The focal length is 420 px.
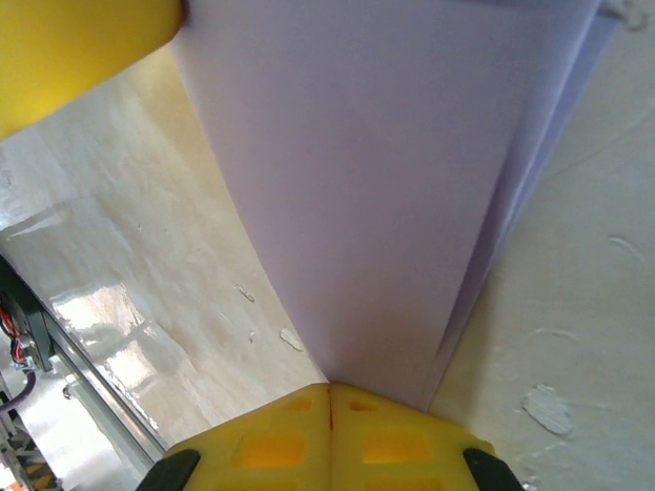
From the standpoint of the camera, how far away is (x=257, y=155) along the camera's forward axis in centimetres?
8.2

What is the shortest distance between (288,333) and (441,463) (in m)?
0.046

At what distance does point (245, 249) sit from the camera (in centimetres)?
9.7

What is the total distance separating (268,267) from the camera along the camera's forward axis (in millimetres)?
93

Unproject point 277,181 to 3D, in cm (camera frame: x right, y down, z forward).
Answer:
(-1.0, -1.3, 8.1)

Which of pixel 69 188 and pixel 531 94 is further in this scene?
pixel 69 188

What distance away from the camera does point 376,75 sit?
59 mm

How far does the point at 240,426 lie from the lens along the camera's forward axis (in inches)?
2.80

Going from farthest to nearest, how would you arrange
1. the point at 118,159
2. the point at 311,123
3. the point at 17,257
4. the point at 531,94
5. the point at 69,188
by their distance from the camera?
1. the point at 17,257
2. the point at 69,188
3. the point at 118,159
4. the point at 311,123
5. the point at 531,94

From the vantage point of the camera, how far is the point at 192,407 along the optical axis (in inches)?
6.16

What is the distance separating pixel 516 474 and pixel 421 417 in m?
0.017

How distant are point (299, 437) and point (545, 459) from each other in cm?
3.9

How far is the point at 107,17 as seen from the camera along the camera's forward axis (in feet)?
0.207

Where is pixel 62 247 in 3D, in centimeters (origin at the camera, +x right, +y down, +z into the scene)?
(-12.7, 0.1, 19.7)

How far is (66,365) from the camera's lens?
301mm

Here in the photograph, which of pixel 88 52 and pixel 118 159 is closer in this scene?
pixel 88 52

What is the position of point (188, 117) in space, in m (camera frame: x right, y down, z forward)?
(-0.031, -0.029, 0.093)

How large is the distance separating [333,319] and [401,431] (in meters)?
0.025

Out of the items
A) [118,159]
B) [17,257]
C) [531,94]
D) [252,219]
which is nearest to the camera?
[531,94]

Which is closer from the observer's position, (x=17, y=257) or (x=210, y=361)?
(x=210, y=361)

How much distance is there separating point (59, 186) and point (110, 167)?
0.057 meters

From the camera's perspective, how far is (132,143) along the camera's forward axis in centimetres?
11.4

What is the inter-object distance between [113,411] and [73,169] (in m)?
0.175
